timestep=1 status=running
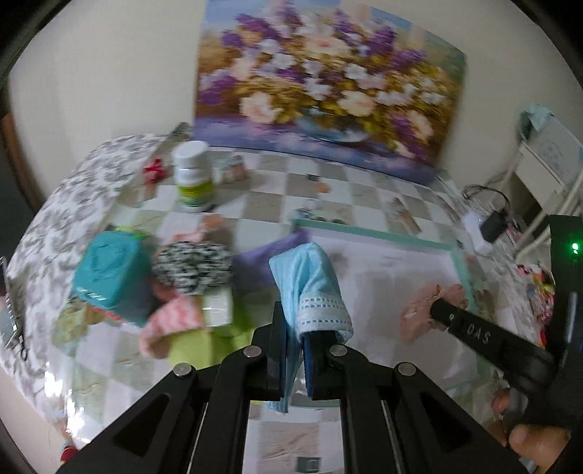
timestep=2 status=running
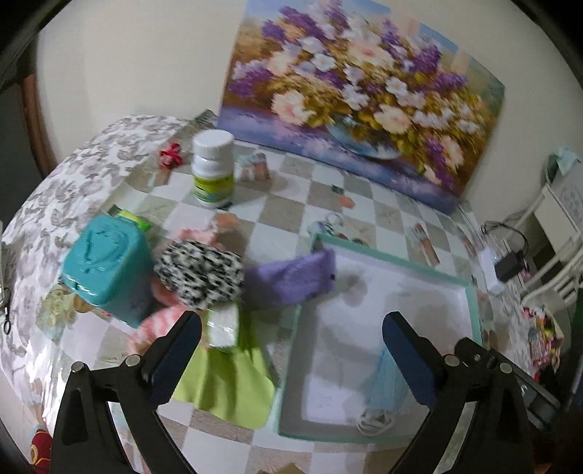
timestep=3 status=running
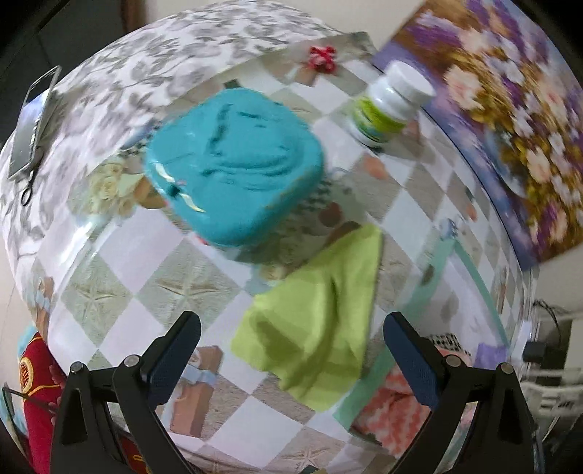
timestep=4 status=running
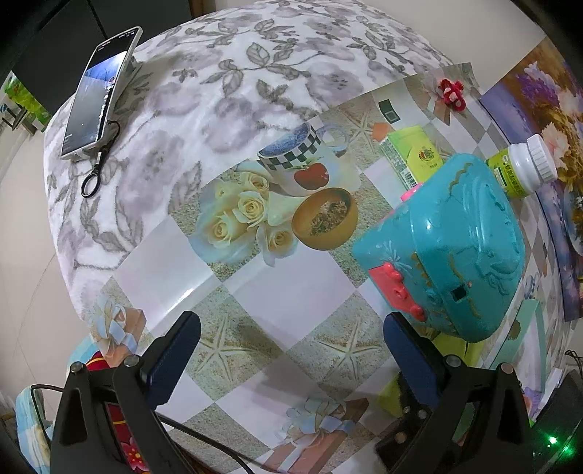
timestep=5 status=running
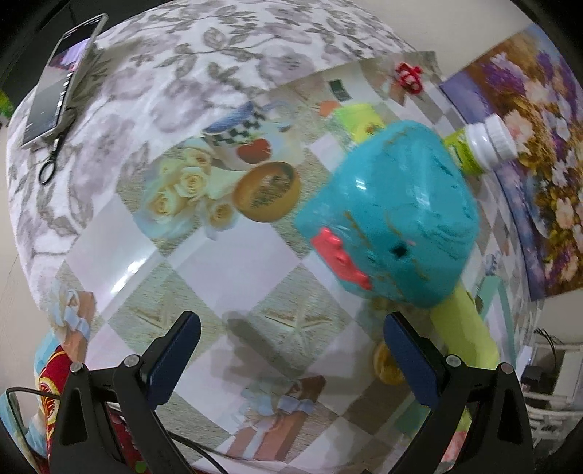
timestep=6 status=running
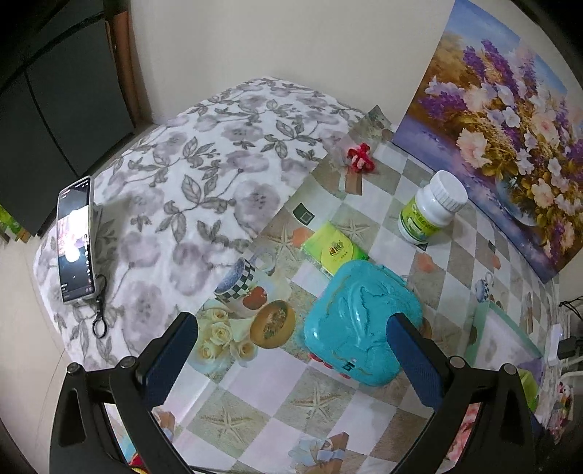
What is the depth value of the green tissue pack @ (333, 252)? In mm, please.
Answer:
About 233mm.
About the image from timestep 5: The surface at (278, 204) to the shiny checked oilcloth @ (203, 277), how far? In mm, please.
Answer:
About 70mm.
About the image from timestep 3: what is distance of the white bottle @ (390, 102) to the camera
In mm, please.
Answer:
About 162mm.
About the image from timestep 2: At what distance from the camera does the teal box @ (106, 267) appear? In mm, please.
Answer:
About 134mm.
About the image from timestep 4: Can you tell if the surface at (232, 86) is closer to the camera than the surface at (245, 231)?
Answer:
No.
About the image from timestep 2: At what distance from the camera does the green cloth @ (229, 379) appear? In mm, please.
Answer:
About 182mm.
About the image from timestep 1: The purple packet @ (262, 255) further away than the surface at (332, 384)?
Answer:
Yes.
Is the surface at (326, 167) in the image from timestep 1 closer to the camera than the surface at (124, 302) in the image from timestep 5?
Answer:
No.
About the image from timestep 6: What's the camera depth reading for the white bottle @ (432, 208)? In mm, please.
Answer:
About 219mm.
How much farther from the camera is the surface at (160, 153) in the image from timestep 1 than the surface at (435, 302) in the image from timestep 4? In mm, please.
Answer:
320mm.
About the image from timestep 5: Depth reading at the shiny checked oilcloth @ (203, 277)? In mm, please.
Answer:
About 133mm.
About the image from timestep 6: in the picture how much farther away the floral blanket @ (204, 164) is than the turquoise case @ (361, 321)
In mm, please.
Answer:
About 160mm.
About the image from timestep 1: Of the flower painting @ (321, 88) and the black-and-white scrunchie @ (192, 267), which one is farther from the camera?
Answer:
The flower painting.
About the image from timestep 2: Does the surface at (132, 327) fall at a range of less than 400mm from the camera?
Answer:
Yes.
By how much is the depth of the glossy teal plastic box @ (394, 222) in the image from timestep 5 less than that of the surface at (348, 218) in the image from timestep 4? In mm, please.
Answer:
81mm.
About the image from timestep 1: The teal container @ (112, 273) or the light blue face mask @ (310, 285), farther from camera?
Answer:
The teal container.
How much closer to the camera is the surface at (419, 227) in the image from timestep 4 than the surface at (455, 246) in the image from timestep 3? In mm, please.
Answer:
140mm.
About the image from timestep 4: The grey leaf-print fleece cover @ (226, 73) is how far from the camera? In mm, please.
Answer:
About 166mm.
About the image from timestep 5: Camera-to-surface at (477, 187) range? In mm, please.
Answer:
About 242mm.
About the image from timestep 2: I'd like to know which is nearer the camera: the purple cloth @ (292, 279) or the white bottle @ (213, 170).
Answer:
The purple cloth.
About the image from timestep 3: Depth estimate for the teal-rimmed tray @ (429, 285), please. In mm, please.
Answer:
About 191mm.
